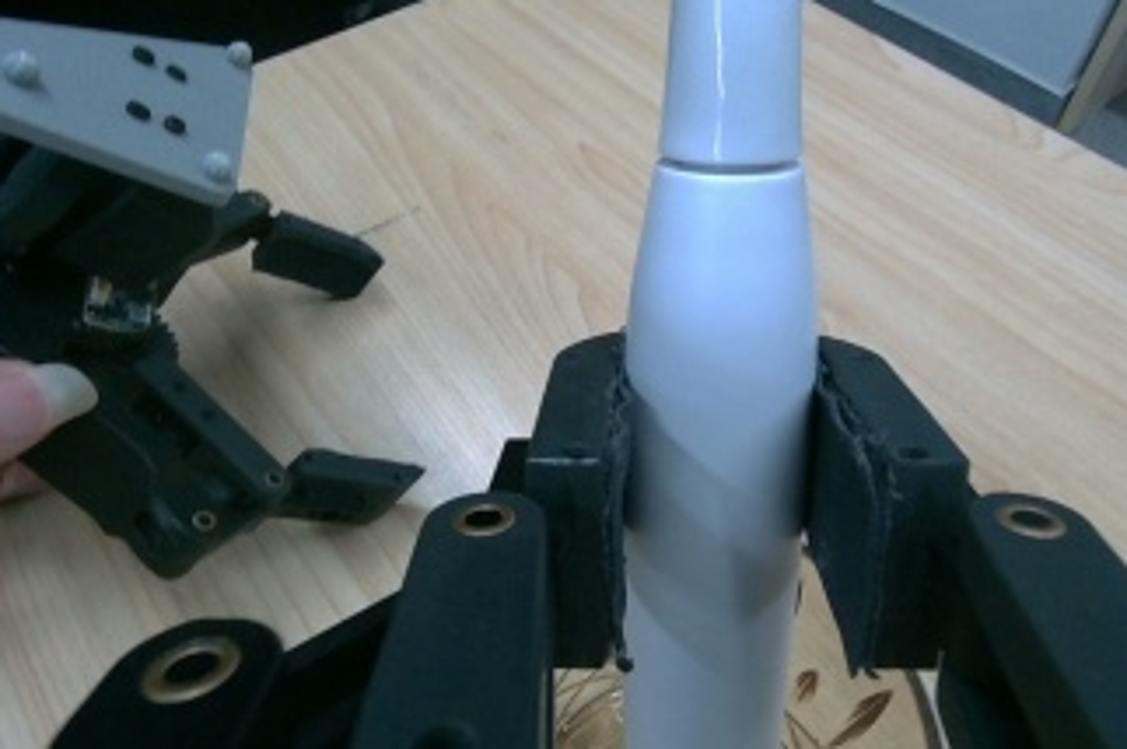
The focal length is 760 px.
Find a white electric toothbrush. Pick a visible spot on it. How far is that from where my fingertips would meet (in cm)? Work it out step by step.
Where the fingertips would meet: at (710, 393), depth ≈ 11.2 cm
White electric toothbrush: at (719, 334), depth ≈ 8.3 cm
Forward = object depth − fingertip depth = 8.3 − 11.2 = -2.9 cm
Right of the fingertips ≈ -0.1 cm
Down from the fingertips ≈ -0.8 cm
Straight-line distance = √(forward² + right² + down²) = √((-2.9)² + (-0.1)² + (-0.8)²) = 3.0 cm
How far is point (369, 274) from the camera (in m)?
0.290
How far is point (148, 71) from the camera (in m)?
0.170
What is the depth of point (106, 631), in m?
0.218
